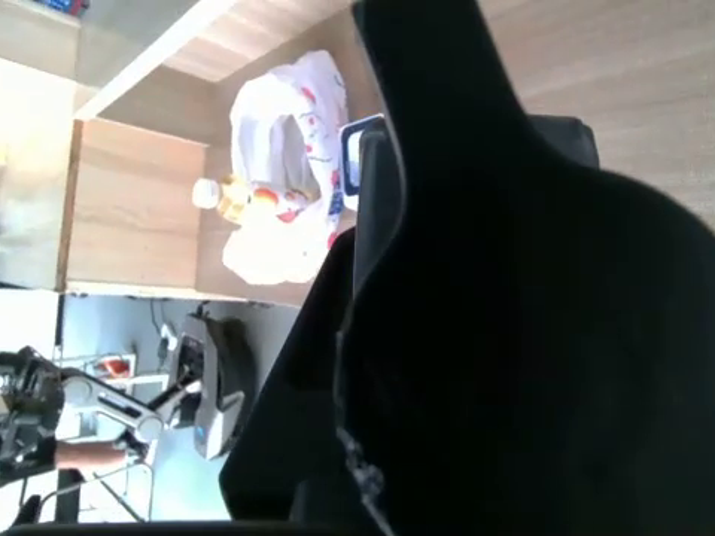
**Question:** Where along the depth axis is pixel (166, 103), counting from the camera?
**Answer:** 105.1 cm.

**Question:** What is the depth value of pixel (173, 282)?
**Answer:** Maybe 109.4 cm.

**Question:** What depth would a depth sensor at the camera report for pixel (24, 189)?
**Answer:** Around 122.5 cm.

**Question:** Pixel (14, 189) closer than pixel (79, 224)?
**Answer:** no

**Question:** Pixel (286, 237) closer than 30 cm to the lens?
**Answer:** no

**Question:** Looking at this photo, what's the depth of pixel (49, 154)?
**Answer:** Maybe 107.3 cm.

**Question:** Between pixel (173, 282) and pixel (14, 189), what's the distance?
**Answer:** That's roughly 57.5 cm.

